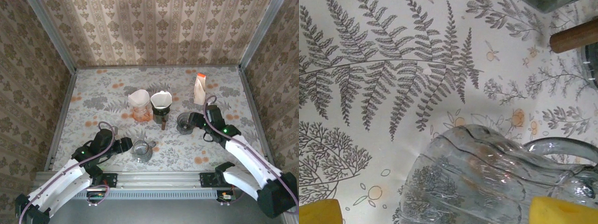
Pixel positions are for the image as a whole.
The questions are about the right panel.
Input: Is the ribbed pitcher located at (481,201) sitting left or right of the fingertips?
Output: Right.
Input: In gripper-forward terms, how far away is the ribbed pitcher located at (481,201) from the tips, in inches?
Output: 1.5 in.
